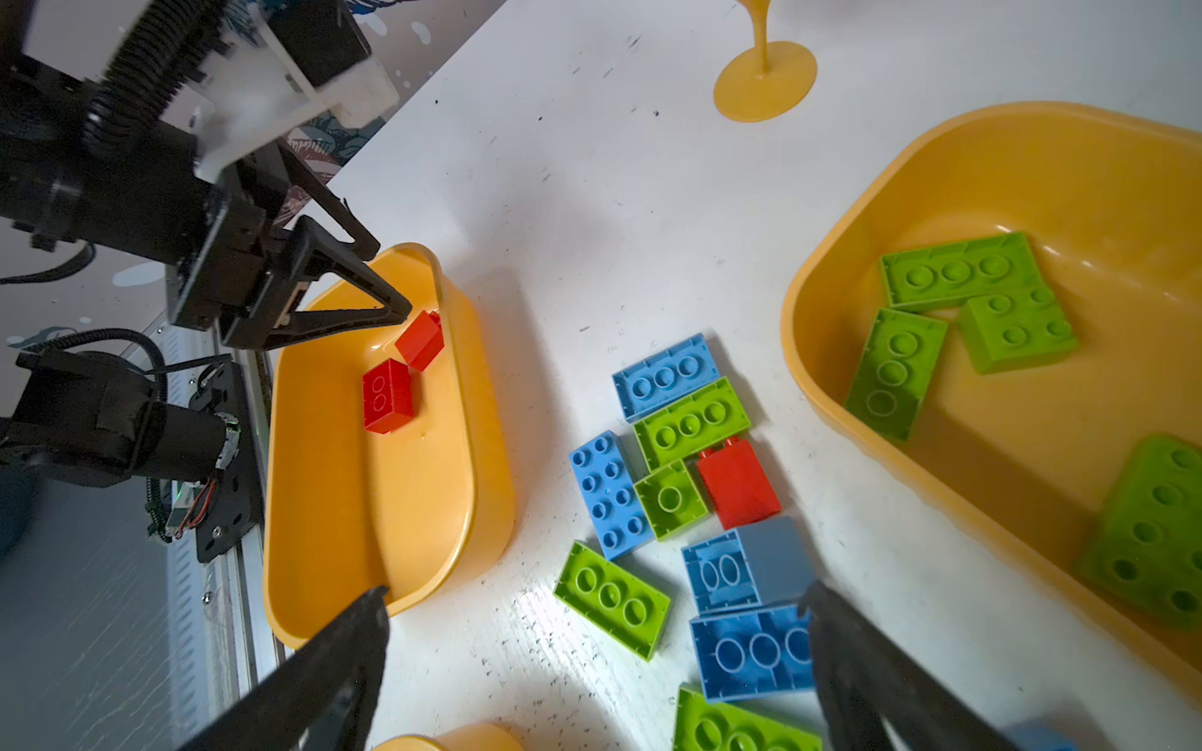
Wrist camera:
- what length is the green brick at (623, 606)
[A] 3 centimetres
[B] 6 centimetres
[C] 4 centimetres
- [B] 6 centimetres
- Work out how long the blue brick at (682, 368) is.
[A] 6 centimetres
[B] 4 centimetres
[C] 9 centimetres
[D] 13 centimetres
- [A] 6 centimetres
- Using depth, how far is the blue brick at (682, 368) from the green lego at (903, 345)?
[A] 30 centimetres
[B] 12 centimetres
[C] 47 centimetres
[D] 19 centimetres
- [B] 12 centimetres
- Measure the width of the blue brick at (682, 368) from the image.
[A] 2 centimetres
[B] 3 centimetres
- [B] 3 centimetres
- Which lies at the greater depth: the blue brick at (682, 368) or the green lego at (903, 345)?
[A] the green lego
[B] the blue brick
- [B] the blue brick
